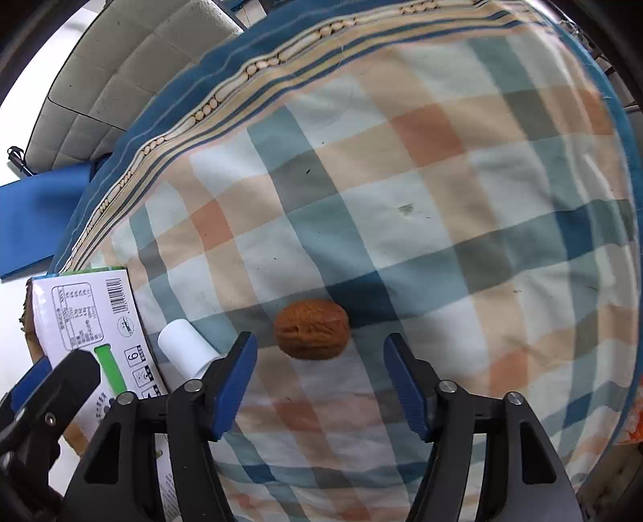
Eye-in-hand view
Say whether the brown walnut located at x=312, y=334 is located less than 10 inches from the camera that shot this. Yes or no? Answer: yes
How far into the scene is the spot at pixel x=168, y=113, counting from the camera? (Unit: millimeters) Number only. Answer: 134
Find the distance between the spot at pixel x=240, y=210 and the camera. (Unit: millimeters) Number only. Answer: 135
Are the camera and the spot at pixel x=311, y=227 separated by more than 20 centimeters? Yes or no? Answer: no
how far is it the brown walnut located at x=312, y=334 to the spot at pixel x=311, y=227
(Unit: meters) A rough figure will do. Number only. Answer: 0.05
